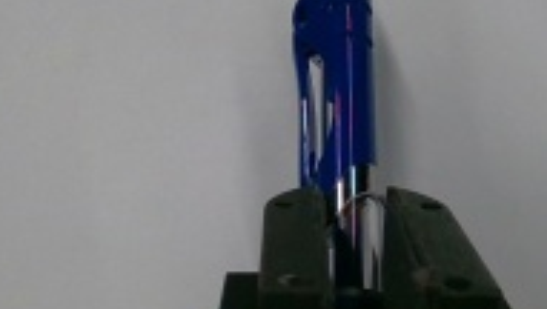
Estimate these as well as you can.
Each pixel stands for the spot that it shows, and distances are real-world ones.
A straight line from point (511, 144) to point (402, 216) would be 2.5 in long.
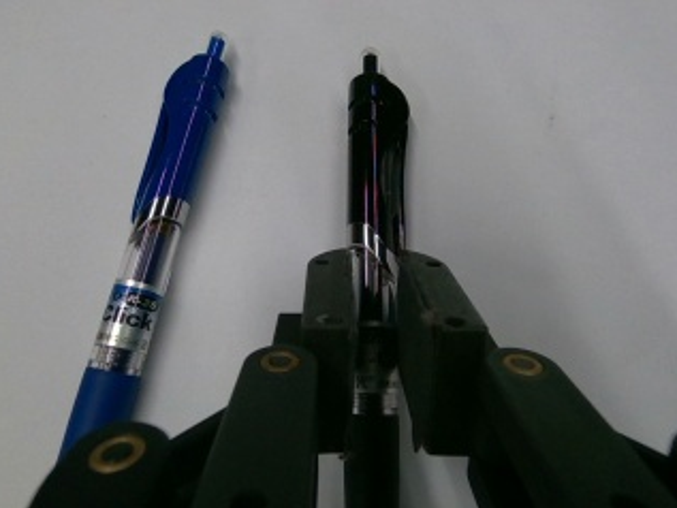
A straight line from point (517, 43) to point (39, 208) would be 5.7 in long.
